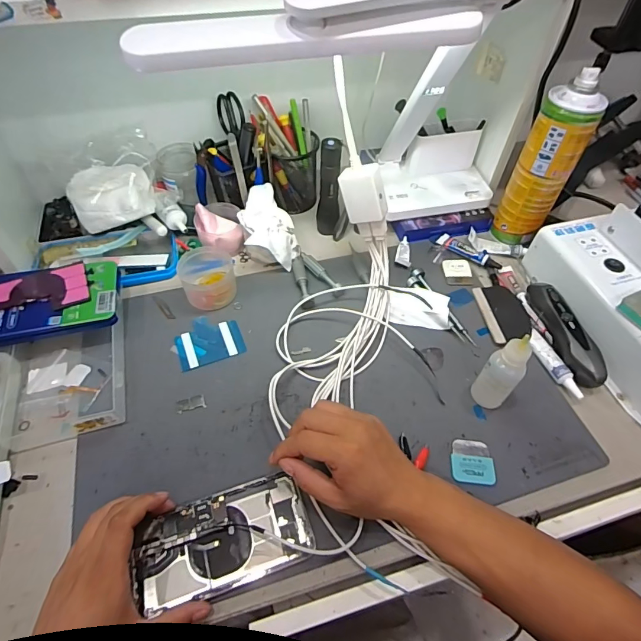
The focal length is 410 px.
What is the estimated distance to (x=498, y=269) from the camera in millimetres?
566

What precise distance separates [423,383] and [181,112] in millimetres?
578

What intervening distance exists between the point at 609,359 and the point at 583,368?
0.052 metres

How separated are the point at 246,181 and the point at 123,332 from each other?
0.251 m

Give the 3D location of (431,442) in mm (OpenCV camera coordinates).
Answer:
(112, 123, 418)

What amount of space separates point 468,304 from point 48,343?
1.662 feet

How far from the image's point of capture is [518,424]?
43.5 centimetres

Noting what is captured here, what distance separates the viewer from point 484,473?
0.397m

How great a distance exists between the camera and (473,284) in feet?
1.803

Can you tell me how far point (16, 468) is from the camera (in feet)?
1.318

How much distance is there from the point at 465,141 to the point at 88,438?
614mm

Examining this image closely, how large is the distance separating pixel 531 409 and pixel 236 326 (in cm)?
34.5

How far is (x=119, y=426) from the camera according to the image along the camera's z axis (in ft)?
1.380

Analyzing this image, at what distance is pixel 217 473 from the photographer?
15.57 inches

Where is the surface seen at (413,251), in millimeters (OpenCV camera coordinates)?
(130, -98, 584)

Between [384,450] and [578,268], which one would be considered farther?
[578,268]

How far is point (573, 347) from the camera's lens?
1.512ft

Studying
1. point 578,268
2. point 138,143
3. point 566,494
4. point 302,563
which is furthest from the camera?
point 138,143

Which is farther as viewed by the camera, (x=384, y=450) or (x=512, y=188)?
(x=512, y=188)

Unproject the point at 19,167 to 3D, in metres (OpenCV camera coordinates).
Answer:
(-0.409, -0.208, 0.563)

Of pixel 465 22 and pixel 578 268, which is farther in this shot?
pixel 578 268

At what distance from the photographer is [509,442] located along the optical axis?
16.62 inches

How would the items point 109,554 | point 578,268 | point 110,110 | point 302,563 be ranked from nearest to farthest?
point 109,554
point 302,563
point 578,268
point 110,110
